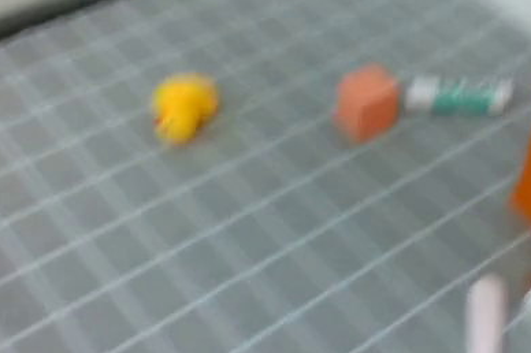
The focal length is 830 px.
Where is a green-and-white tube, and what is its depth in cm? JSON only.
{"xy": [429, 95], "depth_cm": 69.1}
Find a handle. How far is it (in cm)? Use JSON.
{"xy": [487, 297], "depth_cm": 56.8}
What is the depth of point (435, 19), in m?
0.768
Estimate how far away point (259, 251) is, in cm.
59.2
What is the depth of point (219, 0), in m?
0.772
